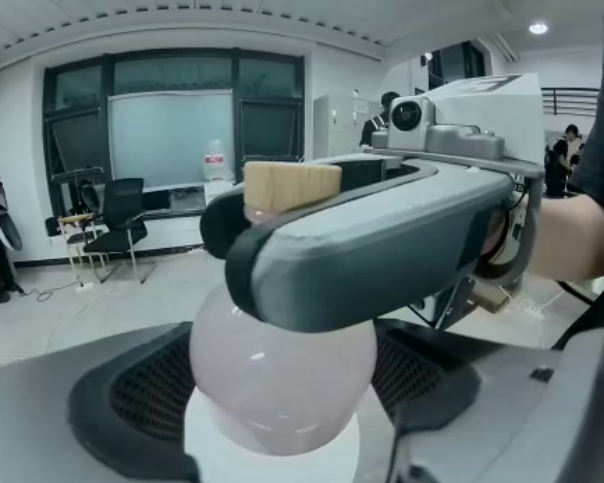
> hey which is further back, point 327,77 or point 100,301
point 327,77
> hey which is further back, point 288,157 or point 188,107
point 288,157
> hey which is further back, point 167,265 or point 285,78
point 285,78
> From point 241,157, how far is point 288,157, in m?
0.65
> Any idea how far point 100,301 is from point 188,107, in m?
2.29
